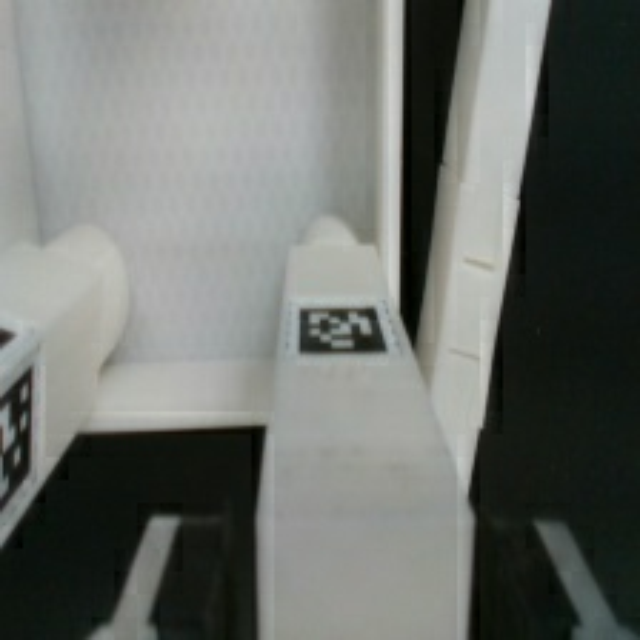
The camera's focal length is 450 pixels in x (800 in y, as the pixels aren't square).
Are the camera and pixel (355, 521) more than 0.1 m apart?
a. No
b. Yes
a
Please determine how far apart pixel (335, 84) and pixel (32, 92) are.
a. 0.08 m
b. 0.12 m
b
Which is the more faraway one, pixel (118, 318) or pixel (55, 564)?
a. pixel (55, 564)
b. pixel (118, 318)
a
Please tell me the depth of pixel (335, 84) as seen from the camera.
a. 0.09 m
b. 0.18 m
b
